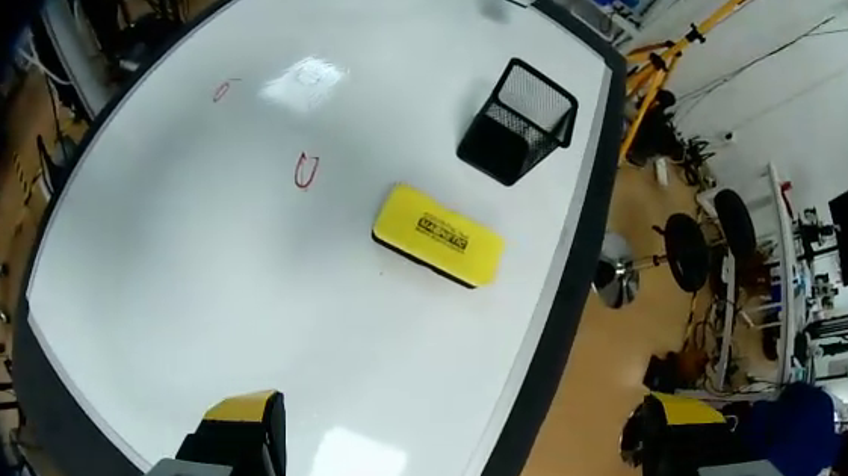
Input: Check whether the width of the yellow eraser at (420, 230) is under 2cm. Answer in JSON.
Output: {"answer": false}
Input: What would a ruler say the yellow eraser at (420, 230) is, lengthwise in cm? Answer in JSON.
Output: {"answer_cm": 11.2}
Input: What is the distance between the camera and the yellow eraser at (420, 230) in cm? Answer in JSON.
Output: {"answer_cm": 26.2}
